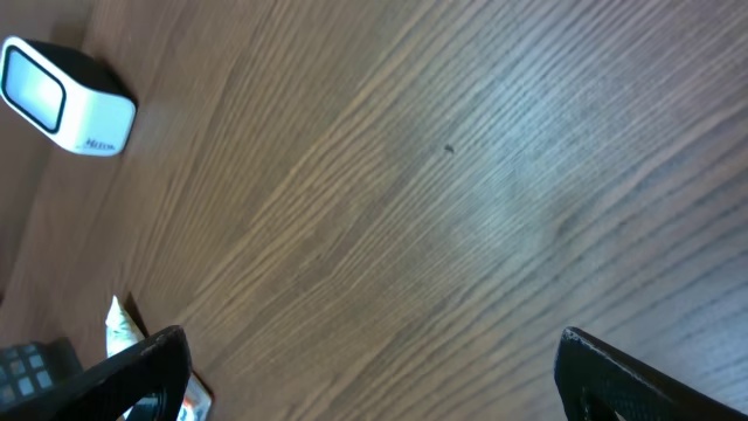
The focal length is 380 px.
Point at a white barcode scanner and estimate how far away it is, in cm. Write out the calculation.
Pixel: (63, 91)
Edges: (38, 128), (90, 59)
Span in the image = √((90 − 38)² + (128 − 59)²) = 86 px
True span ≈ 10.0 cm
Depth = focal length × true span ÷ span in the image = 380 × 10.0 ÷ 86 = 44.2 cm
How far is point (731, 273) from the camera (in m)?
0.185
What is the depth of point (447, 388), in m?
0.278
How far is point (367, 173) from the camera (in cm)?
29.2
